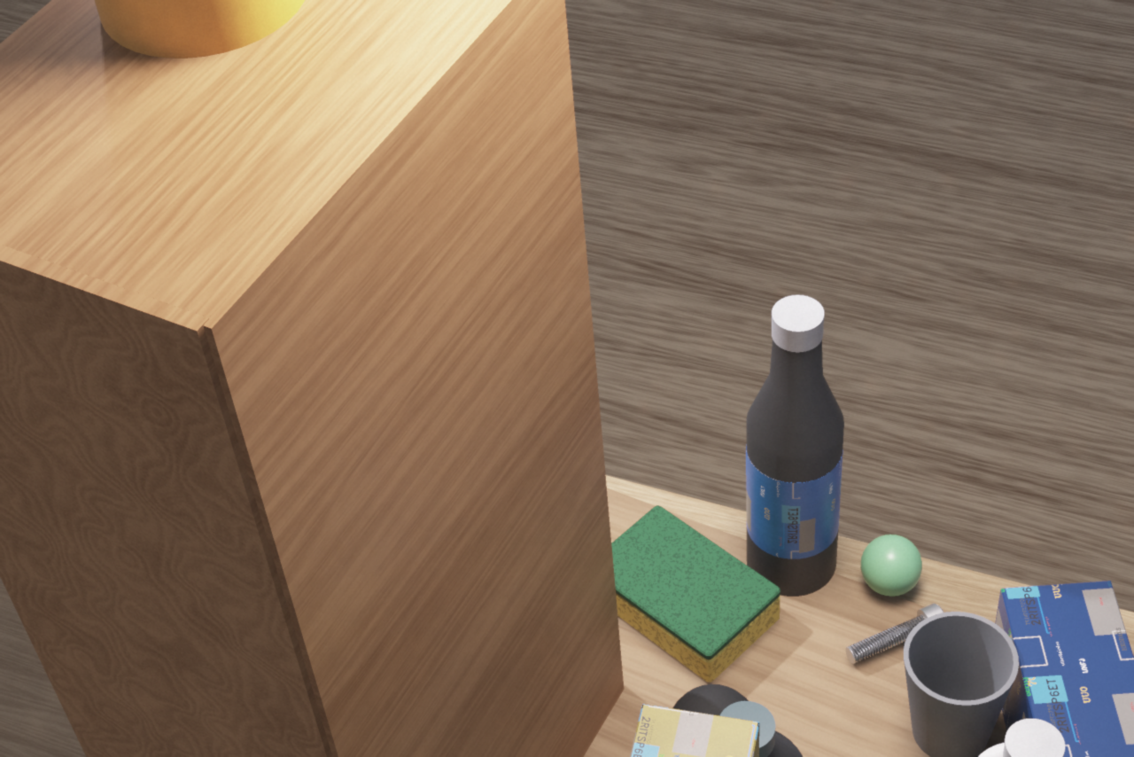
The bottle at 794,457 is at a depth of 110.7 cm.
Between the bolt at 889,636 and the surface at 855,108, the one closer to the camera is the bolt at 889,636.
In camera coordinates, the cup at 957,673 has a depth of 112.2 cm.
The distance between the lens and the sponge at 690,593 is 117.5 cm.
Of the surface at 858,191 and the surface at 483,437, the one farther from the camera is the surface at 858,191.
The z-distance from the camera to the surface at 998,168 is 286.4 cm.
